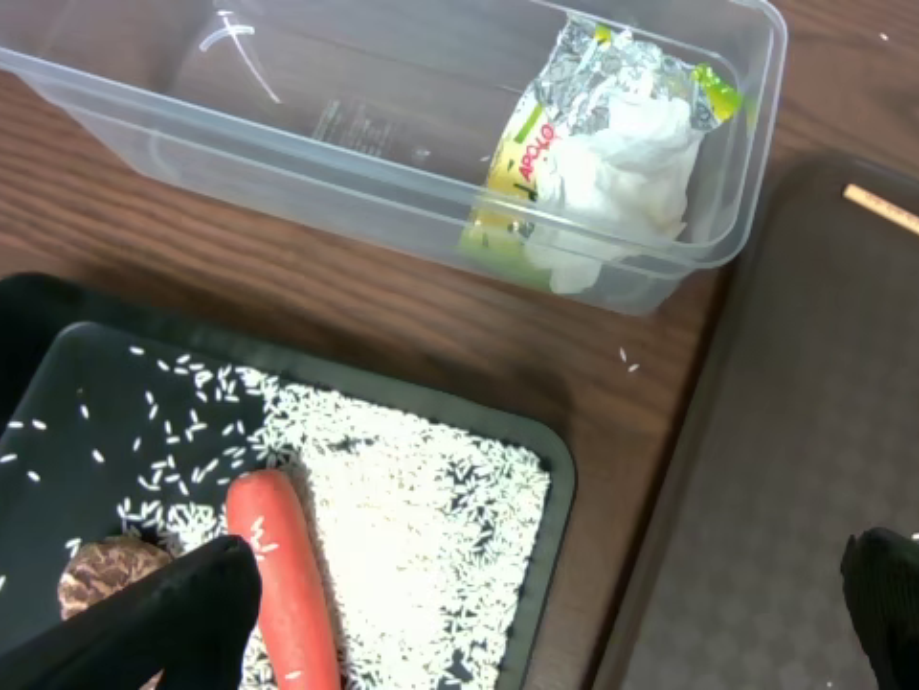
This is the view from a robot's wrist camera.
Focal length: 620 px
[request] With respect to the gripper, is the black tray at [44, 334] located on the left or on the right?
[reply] left
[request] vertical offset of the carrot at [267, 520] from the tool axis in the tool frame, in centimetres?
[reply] down: 10.5
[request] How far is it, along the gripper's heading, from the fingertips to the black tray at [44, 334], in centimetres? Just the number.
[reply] 19.1
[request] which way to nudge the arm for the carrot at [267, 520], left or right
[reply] left
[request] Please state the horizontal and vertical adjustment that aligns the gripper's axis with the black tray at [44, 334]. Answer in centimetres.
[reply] left: 24.0, down: 5.0
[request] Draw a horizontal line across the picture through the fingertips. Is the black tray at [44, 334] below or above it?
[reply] Above.
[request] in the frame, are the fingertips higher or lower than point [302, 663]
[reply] Higher.
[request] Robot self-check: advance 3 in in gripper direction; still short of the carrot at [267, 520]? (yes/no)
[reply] Yes.
